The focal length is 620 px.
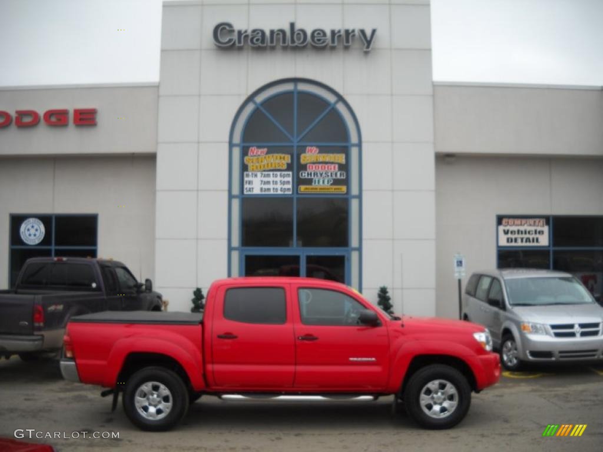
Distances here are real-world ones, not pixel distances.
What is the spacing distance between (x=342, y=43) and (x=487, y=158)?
219 inches

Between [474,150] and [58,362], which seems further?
[474,150]

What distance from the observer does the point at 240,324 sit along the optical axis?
7.52 m

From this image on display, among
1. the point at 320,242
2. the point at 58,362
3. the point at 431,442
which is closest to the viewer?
the point at 431,442

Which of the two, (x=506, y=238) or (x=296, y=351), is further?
(x=506, y=238)

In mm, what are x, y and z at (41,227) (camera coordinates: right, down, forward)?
(-8048, 46, 19188)

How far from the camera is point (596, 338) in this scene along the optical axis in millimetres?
10977

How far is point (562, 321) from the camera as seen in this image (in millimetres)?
11031

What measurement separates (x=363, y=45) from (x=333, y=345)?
40.2 ft

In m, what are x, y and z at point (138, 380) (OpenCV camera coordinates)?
(-1.96, 1.87, 7.48)

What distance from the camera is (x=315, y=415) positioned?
856 cm

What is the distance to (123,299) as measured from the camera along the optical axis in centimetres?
1242

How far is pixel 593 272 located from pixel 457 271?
5806mm

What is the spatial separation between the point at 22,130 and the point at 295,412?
13923mm

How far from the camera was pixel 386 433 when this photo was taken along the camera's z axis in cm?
760

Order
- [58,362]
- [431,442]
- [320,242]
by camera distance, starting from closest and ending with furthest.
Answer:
[431,442], [58,362], [320,242]

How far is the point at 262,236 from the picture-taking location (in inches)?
690

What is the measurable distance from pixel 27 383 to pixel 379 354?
6818 millimetres

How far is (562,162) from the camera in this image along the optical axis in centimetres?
1888

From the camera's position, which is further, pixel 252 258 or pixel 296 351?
pixel 252 258

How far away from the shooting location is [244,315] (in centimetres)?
760

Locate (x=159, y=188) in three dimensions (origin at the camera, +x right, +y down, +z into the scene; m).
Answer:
(-4.02, -1.07, 17.53)

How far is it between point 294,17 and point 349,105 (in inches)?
118
